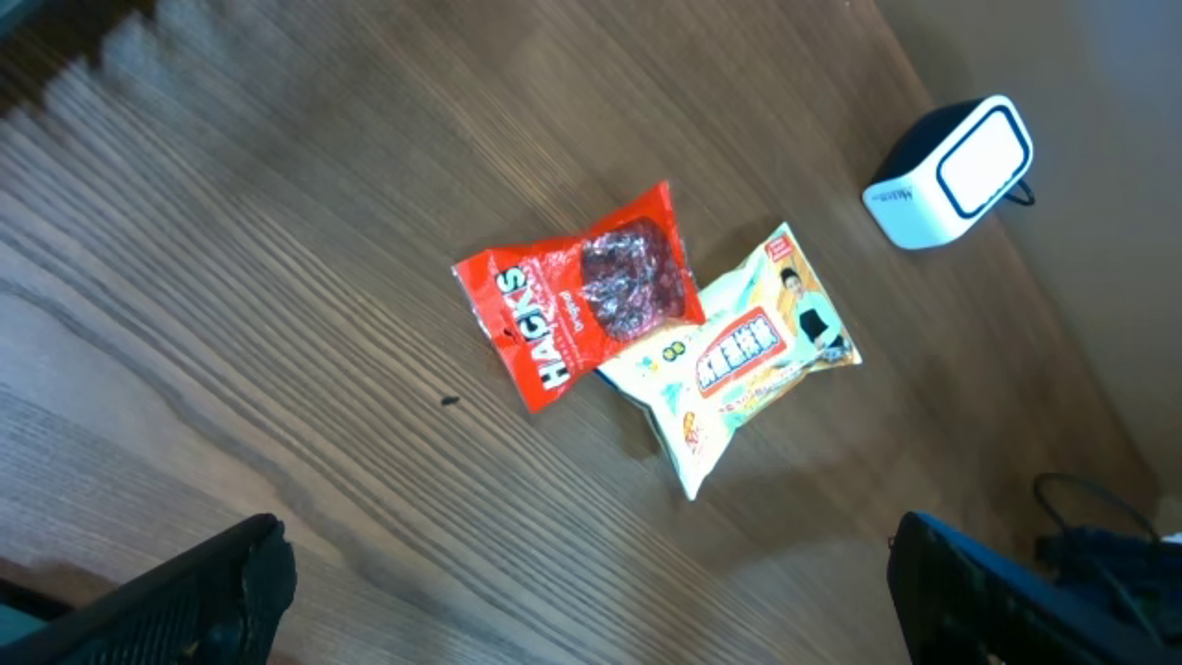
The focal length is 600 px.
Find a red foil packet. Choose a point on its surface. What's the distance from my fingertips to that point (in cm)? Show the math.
Where the fingertips would meet: pixel (586, 546), depth ≈ 9.5 cm
Red foil packet: pixel (573, 294), depth ≈ 40.9 cm
Ahead = object depth − fingertip depth = 40.9 − 9.5 = 31.4 cm
Right of the fingertips ≈ -1.2 cm
Down from the fingertips ≈ -6.0 cm
Total distance = √(ahead² + right² + down²) = √(31.4² + (-1.2)² + (-6.0)²) = 32.0 cm
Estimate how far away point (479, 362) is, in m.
0.42
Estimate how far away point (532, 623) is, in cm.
45.4
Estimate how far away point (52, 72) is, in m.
0.30
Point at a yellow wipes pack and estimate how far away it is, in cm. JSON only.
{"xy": [704, 372], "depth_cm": 46.9}
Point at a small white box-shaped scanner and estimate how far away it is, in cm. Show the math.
Position in the image: (957, 159)
Edges: (913, 130), (987, 209)
Size in the image = √((987 − 913)² + (209 − 130)²) = 108 px
True size ≈ 10.0 cm
Depth = focal length × true size / size in the image = 600 × 10.0 / 108 = 55.6 cm
